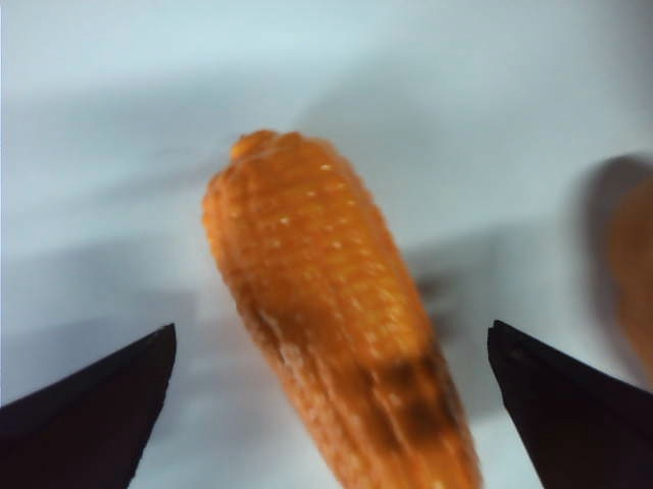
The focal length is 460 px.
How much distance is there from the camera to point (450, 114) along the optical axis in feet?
0.596

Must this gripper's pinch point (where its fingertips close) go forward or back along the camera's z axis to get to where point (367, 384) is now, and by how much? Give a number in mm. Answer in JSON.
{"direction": "back", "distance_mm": 19}

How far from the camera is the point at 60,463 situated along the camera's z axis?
0.273 ft

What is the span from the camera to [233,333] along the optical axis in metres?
0.164

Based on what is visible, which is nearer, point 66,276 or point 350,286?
point 350,286

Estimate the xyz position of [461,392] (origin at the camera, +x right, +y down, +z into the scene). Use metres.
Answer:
(0.047, 0.055, 0.172)

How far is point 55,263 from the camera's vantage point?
15.9 cm

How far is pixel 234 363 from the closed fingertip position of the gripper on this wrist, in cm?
4.9

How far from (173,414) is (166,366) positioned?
4.6cm

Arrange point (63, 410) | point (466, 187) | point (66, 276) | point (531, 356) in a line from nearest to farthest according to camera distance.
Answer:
point (63, 410), point (531, 356), point (66, 276), point (466, 187)

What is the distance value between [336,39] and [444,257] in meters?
0.094

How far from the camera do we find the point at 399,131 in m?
0.179

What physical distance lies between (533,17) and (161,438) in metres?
0.213

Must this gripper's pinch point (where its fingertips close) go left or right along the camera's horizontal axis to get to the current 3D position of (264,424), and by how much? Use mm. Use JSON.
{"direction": "left", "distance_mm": 24}

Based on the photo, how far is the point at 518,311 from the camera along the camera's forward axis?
17.7 cm

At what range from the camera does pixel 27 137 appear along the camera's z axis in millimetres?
162

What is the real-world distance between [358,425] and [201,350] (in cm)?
7.1

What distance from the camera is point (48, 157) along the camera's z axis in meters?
0.162

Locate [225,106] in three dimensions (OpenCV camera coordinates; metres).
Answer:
(-0.040, -0.051, 0.172)

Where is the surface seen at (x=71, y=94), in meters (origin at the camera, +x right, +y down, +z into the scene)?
(-0.093, -0.054, 0.165)

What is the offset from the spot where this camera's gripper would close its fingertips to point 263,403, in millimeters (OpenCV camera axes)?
(-25, 29, 31)

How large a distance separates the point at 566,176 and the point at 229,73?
0.137 metres

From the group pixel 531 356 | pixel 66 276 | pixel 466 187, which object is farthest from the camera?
pixel 466 187

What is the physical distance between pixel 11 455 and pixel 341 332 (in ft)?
0.225

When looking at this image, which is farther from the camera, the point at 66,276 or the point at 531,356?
the point at 66,276

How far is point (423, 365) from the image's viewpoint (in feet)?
0.388
